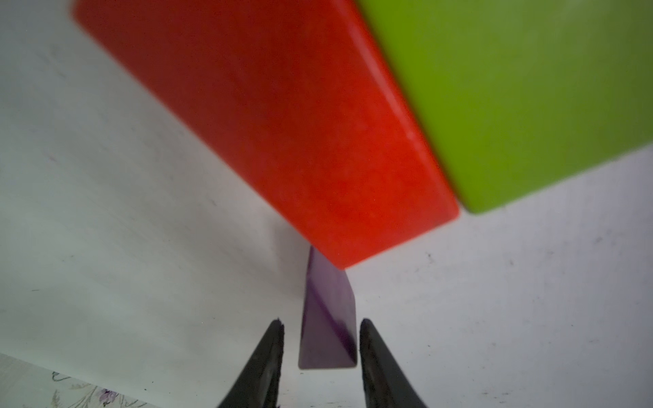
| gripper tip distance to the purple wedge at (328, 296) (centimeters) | 2.2 |
